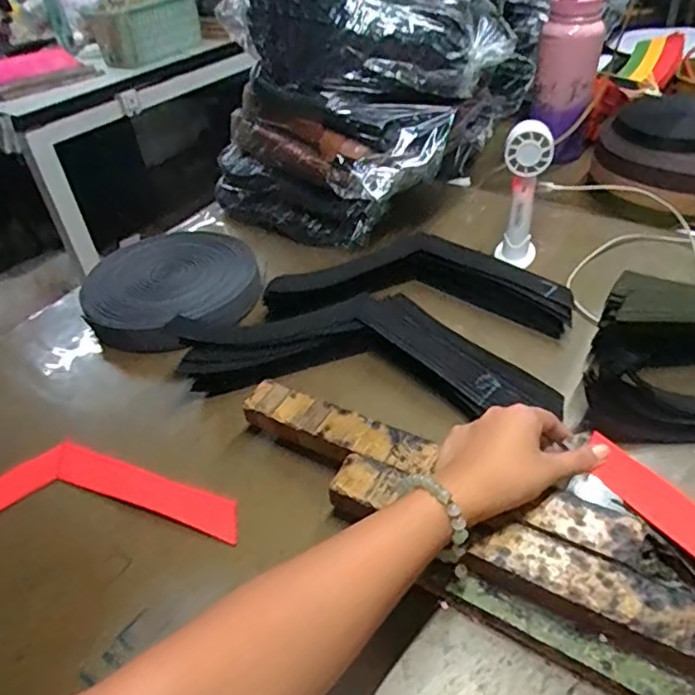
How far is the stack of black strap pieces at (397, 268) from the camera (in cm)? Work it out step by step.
Edge pixels: (268, 284), (573, 305)
Physical span ≈ 33.6 cm
Apparent span = √((573 - 268)² + (305 - 284)²) = 306 px
Focal length ≈ 590 px
Depth = focal length × physical span / apparent span = 590 × 33.6 / 306 = 64.8 cm
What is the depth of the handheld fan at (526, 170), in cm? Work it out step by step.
Edge pixels: (534, 119), (510, 264)
Physical span ≈ 17.1 cm
Apparent span = √((534 - 510)² + (264 - 119)²) = 147 px
Depth = focal length × physical span / apparent span = 590 × 17.1 / 147 = 68.6 cm
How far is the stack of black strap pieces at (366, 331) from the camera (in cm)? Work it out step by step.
Edge pixels: (177, 366), (563, 398)
Physical span ≈ 37.0 cm
Apparent span = √((563 - 177)² + (398 - 366)²) = 387 px
Depth = focal length × physical span / apparent span = 590 × 37.0 / 387 = 56.4 cm
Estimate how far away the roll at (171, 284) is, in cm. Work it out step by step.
Edge pixels: (87, 323), (254, 256)
Physical span ≈ 20.5 cm
Apparent span = √((254 - 87)² + (323 - 256)²) = 180 px
Depth = focal length × physical span / apparent span = 590 × 20.5 / 180 = 67.2 cm
